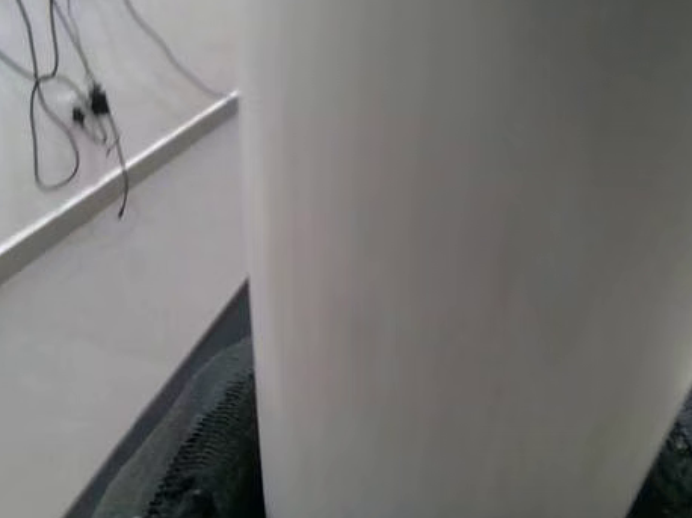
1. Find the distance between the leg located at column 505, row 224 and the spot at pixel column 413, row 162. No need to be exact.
1 centimeter.
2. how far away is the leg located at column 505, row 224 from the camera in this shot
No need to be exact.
5 centimeters.
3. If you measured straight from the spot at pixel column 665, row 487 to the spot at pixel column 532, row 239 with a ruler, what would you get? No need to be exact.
3 centimeters.
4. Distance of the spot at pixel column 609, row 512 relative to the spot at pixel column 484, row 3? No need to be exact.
5 centimeters.
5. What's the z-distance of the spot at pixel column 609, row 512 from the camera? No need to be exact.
6 centimeters.
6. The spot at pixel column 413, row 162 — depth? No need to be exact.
5 centimeters.
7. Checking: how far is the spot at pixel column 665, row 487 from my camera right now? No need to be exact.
6 centimeters.
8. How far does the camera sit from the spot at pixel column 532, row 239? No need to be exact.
5 centimeters.
